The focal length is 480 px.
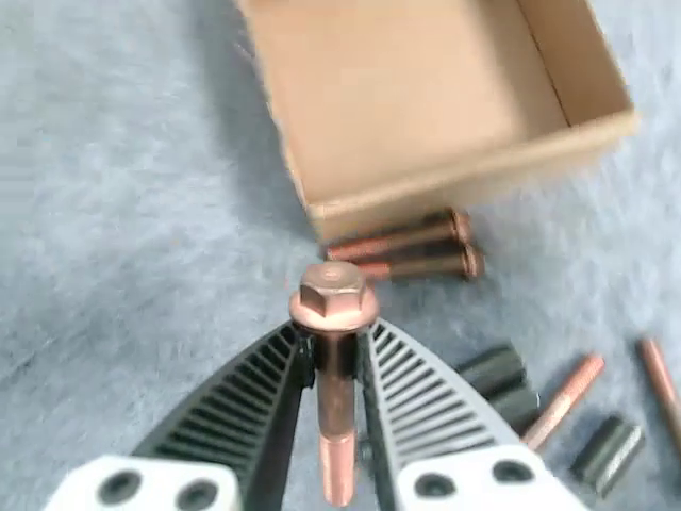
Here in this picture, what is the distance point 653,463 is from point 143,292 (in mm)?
267

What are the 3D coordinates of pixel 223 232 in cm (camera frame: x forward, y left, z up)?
(25.5, 6.2, 1.2)

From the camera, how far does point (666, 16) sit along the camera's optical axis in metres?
0.28

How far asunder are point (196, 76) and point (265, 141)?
0.06 metres

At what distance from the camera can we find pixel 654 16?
0.906 feet

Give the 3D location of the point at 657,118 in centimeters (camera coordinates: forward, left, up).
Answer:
(26.5, -17.4, 7.5)

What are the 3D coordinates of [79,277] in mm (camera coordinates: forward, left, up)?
(251, 136, -11)

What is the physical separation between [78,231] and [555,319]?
253 mm

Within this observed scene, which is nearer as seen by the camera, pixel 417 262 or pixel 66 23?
pixel 417 262

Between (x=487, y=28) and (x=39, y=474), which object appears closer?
(x=39, y=474)

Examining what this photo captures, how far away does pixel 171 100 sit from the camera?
27.1 cm

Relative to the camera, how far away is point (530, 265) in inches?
9.89

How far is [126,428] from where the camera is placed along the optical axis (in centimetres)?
23.5

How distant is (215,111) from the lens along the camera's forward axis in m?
0.27

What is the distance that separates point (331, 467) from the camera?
0.458 ft

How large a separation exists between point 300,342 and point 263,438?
0.03 meters

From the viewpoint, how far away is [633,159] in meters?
0.26

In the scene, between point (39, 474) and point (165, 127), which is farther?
point (165, 127)

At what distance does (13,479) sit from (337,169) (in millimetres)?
221

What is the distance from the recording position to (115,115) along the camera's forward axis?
269 mm

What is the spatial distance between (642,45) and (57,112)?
13.08 inches
